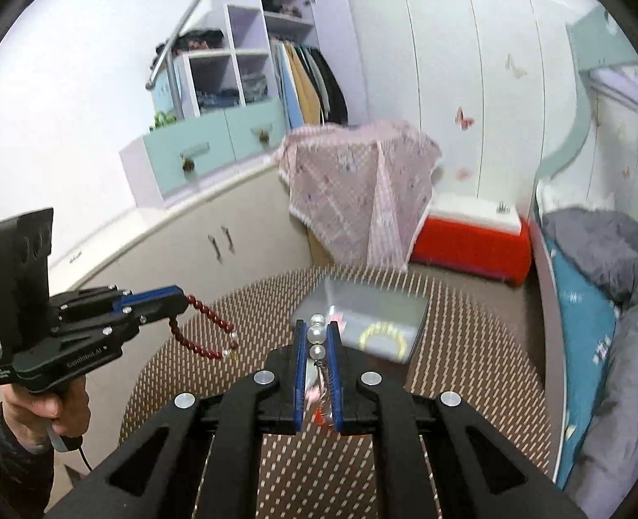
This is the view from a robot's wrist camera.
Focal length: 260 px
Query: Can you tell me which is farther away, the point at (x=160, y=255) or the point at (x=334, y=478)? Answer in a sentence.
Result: That would be the point at (x=160, y=255).
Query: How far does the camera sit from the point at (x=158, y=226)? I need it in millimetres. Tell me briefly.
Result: About 707mm.
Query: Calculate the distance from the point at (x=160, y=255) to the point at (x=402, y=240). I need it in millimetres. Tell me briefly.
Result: Looks like 948mm.
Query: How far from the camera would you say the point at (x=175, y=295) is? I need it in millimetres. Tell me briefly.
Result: Roughly 169mm.
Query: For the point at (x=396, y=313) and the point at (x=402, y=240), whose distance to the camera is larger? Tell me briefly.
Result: The point at (x=402, y=240), I'd say.
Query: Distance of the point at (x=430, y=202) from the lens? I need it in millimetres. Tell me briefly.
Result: Estimated at 1348mm.
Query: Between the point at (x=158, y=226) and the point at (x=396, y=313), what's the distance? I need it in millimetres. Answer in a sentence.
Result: That's roughly 745mm.
